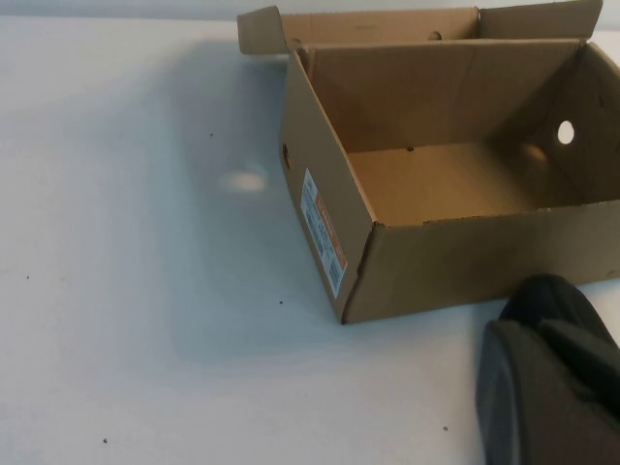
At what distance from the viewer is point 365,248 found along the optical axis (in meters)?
0.405

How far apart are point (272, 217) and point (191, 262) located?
0.299 ft

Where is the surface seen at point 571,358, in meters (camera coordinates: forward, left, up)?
(0.093, -0.042, -0.018)

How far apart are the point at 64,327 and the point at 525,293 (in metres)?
0.364

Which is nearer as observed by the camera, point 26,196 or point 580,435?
point 580,435

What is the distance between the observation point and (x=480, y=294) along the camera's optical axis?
0.503 meters

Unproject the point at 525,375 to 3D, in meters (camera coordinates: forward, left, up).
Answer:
(0.088, -0.032, -0.019)

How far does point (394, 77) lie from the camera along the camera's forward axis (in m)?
0.550

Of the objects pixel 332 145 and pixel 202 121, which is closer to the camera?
pixel 332 145

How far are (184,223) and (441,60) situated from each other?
11.01 inches

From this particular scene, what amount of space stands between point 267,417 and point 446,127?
36.0 cm

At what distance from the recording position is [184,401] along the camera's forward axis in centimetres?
42.4

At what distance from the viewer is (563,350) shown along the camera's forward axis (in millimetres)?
97

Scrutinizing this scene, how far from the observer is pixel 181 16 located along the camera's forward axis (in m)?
0.759

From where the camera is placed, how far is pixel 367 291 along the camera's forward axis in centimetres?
44.1

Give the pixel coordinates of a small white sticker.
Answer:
(325,233)

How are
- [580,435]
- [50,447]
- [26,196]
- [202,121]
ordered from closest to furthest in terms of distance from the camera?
[580,435] → [50,447] → [26,196] → [202,121]

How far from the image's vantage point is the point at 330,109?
56.2 cm
